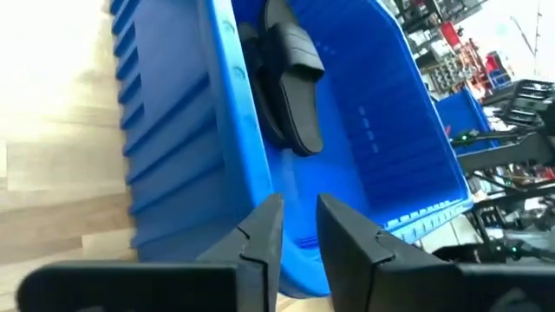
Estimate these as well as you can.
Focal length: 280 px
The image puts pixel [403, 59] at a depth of 62 cm.
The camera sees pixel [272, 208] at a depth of 9 cm.
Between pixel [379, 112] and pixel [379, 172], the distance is 14 cm.
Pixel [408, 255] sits 6 cm from the camera.
